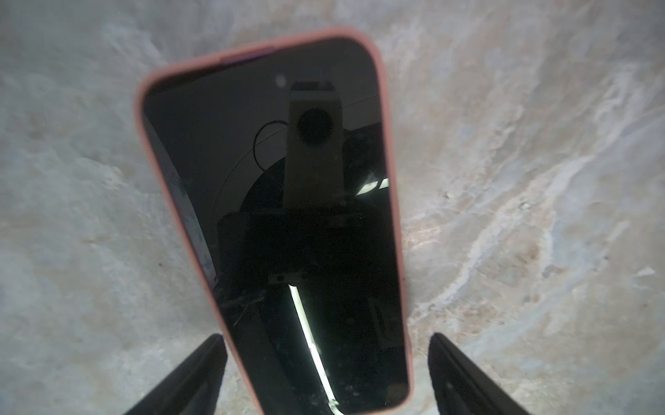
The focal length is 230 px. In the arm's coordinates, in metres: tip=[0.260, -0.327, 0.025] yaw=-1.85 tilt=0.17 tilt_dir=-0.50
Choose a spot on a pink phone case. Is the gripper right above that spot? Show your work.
Pink phone case: at (241, 54)
Spot straight below the gripper: (323, 325)
Gap right in the image ≈ -0.026 m
Gap up in the image ≈ 0.099 m
Image right, in the arm's axes = (cos(yaw), sin(yaw)) = (cos(-1.85), sin(-1.85)) = (-0.276, -0.961)
Image up, in the arm's axes = (-sin(yaw), cos(yaw)) = (0.961, -0.276)
Move = gap right · image right + gap up · image up = -0.026 · (-0.276, -0.961) + 0.099 · (0.961, -0.276) = (0.102, -0.002) m
Goal = tip + move = (0.260, -0.327) + (0.102, -0.002) = (0.362, -0.329) m
Length of the move = √(0.102² + (-0.002)²) = 0.102 m
Lined up (within 0.02 m)? 0.102 ≥ 0.02, so no
